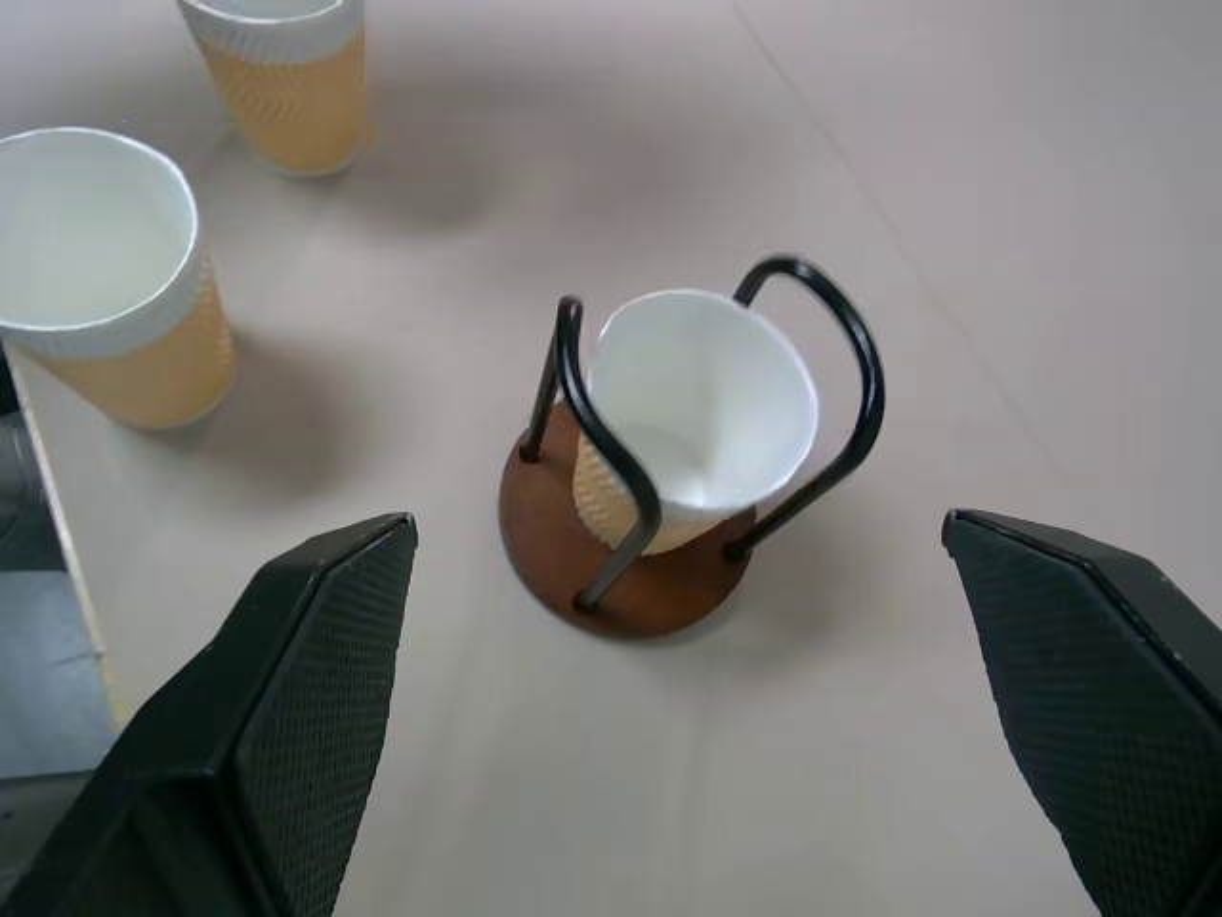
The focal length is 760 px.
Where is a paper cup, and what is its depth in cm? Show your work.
Position in the image: (83, 234)
Opposite edges: (117, 136), (117, 419)
Apparent size = 419 - 136 = 283 px
Actual size ≈ 9.1 cm
Distance = focal length · actual size / apparent size = 760 · 9.1 / 283 = 24.4 cm
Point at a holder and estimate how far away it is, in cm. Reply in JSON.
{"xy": [680, 581], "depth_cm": 28.1}
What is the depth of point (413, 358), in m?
0.308
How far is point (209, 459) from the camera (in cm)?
27.7
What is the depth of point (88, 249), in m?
0.253
